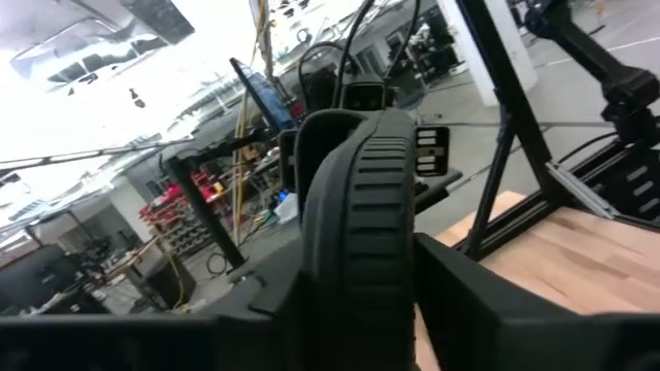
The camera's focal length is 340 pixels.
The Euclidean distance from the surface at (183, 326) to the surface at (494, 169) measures 29 inches.
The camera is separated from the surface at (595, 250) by 22 inches.
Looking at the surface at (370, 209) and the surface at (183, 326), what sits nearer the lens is the surface at (183, 326).
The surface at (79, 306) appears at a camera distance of 148 inches.
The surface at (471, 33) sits 24 inches from the camera.
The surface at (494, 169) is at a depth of 27 inches.
